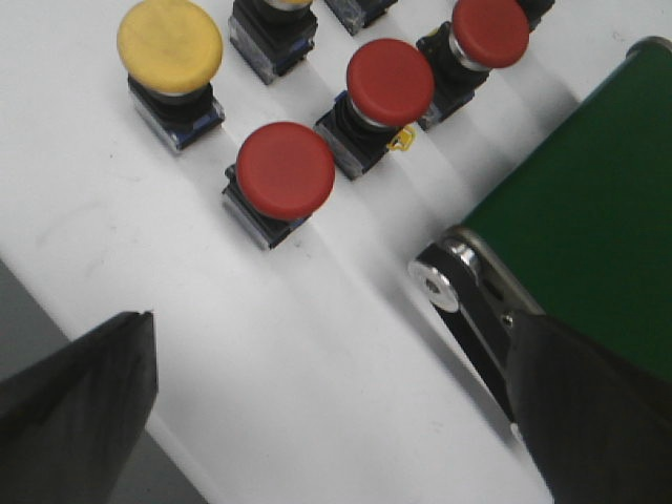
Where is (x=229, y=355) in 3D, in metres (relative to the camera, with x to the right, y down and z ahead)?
(-0.052, 0.061, 0.249)

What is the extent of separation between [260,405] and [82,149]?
0.150m

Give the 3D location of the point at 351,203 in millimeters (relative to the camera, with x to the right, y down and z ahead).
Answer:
(8, -14, 279)

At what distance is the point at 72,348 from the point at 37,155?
7.80 inches

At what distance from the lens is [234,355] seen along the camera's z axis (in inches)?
9.82

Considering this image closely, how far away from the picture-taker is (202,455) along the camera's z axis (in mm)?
239

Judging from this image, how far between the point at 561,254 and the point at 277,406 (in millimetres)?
149

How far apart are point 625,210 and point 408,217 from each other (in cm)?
10.4

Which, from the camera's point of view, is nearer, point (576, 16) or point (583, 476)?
point (583, 476)

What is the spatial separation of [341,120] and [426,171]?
7.2 cm

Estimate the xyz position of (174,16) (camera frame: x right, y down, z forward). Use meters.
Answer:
(-0.061, -0.080, 0.196)

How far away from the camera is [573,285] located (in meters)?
0.223

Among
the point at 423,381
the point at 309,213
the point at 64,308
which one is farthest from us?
the point at 423,381

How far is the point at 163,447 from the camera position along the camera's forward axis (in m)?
0.235

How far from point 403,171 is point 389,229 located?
3.5cm

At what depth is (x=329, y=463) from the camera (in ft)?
0.826

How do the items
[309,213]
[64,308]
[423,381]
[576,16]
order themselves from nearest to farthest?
[309,213] → [64,308] → [423,381] → [576,16]

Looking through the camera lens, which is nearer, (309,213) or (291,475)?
(309,213)

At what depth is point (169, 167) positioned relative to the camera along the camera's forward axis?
10.17 inches

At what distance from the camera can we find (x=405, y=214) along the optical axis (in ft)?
0.935

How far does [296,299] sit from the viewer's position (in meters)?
0.262

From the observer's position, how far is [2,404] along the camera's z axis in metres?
0.064
